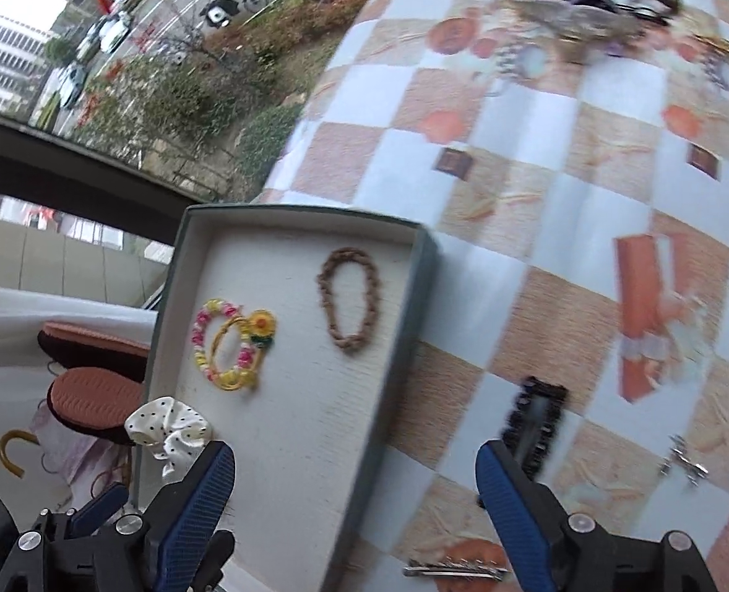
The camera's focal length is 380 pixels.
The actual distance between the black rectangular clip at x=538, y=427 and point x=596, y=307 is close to 75 mm.
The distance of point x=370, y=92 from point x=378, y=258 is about 148 mm.
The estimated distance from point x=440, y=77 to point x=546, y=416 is 246 mm.
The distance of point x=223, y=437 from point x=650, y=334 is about 304 mm.
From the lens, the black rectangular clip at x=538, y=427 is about 180 mm away.
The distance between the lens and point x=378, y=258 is 241 mm.
